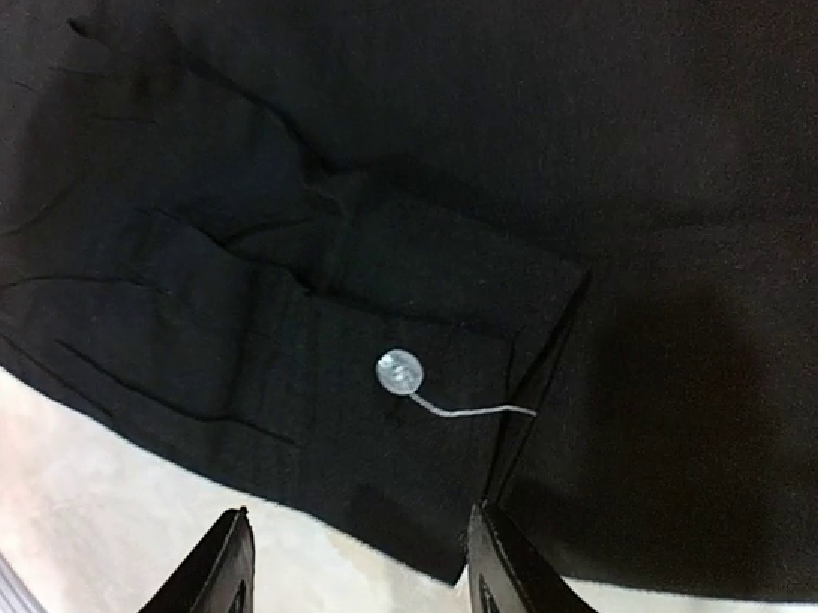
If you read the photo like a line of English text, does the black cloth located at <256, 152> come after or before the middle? before
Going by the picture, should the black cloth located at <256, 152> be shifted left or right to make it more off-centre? left
